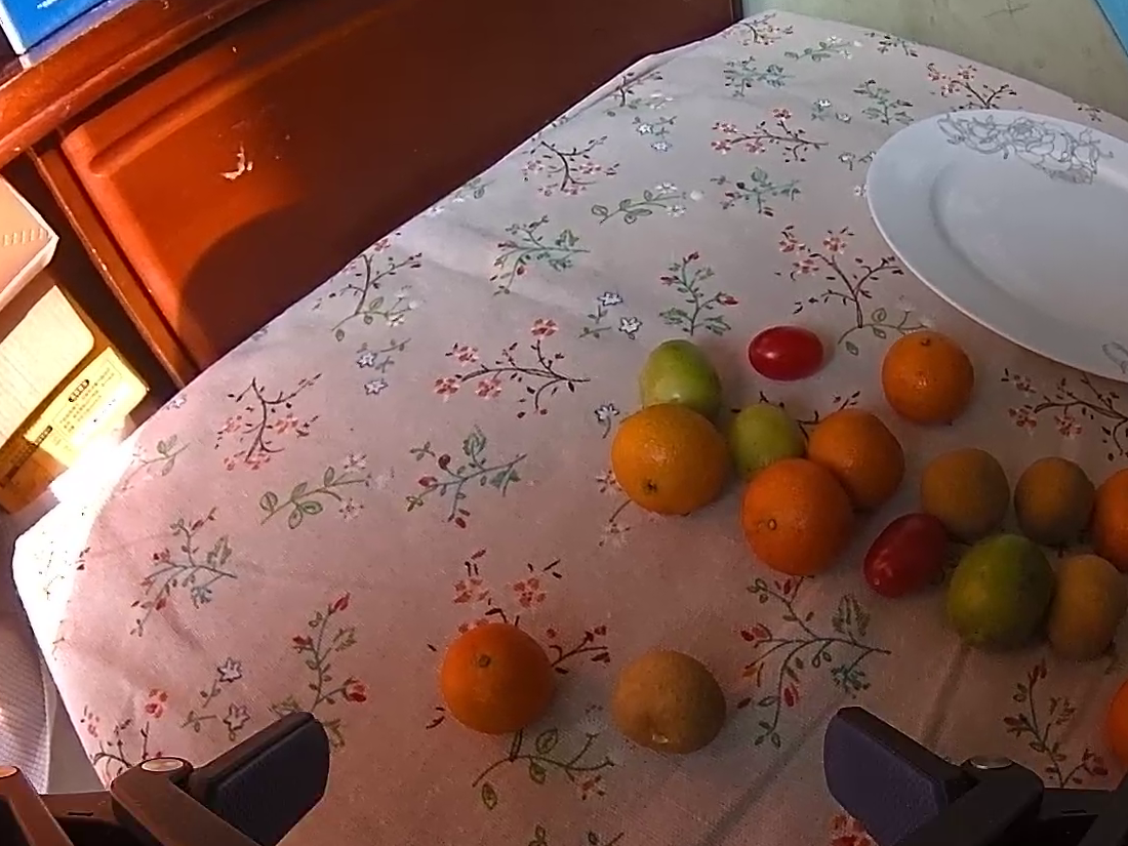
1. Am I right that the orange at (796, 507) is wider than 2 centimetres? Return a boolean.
True
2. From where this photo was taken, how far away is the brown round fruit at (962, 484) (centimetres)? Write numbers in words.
Twenty centimetres.
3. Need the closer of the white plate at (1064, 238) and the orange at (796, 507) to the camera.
The orange.
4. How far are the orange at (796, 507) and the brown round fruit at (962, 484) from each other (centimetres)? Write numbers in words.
Five centimetres.
